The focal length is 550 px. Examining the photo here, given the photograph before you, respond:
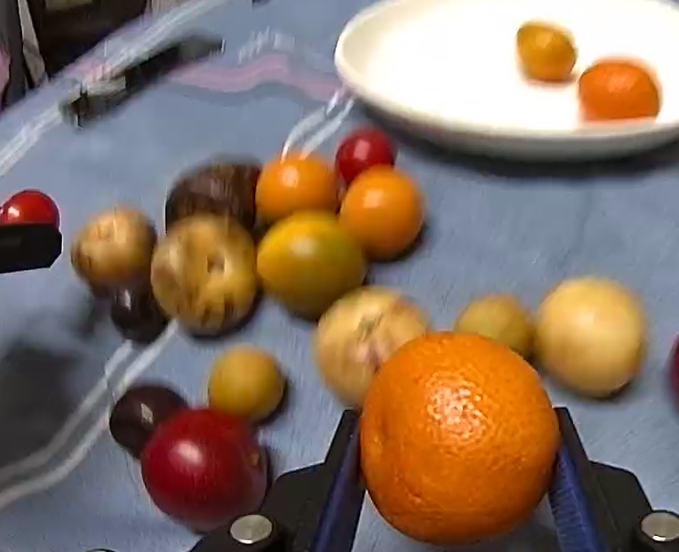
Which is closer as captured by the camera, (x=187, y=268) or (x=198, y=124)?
(x=187, y=268)

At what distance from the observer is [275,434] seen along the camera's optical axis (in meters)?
0.183

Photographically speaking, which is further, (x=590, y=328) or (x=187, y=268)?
(x=187, y=268)

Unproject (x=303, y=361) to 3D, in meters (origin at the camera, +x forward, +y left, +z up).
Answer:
(0.202, 0.014, -0.031)

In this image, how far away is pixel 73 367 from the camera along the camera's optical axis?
0.747 ft

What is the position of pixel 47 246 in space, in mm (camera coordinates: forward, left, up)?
(196, 118, 12)

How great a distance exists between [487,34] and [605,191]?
0.202m

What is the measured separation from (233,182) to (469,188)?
110 mm

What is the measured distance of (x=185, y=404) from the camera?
0.185 meters

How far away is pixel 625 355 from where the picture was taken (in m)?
0.147

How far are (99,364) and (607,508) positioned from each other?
0.214 meters

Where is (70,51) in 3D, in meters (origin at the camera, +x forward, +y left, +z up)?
(1.648, 0.985, 0.768)

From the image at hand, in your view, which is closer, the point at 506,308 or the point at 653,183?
the point at 506,308

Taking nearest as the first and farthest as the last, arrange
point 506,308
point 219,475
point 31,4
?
point 219,475, point 506,308, point 31,4

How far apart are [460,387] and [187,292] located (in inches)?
5.37

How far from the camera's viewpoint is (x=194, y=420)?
0.514 ft

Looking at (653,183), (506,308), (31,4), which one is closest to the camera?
(506,308)

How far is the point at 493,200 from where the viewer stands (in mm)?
243

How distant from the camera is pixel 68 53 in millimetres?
1659

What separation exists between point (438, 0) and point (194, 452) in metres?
0.374

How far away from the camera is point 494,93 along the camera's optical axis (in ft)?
1.010

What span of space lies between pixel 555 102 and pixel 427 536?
0.882ft

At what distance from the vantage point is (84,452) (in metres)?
0.194
